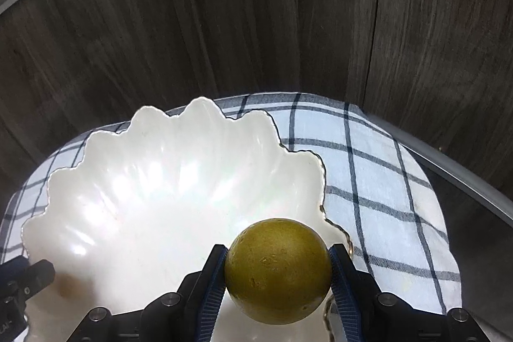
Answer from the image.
- the green fruit @ (278, 263) observed depth: 8.8cm
- object width the green fruit @ (278, 263): 4.1cm
